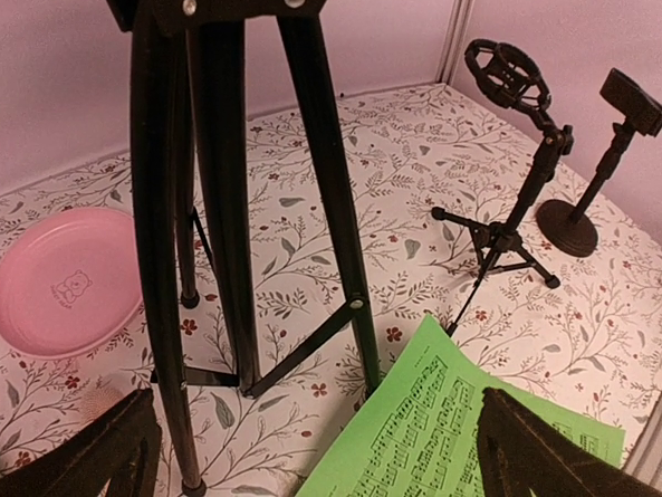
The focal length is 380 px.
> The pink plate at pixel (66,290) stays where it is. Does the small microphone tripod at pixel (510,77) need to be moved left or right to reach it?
Left
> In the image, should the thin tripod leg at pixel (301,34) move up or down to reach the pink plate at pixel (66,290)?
Down
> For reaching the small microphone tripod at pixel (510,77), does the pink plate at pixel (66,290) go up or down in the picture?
Up
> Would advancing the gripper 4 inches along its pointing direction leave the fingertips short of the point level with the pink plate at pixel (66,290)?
Yes
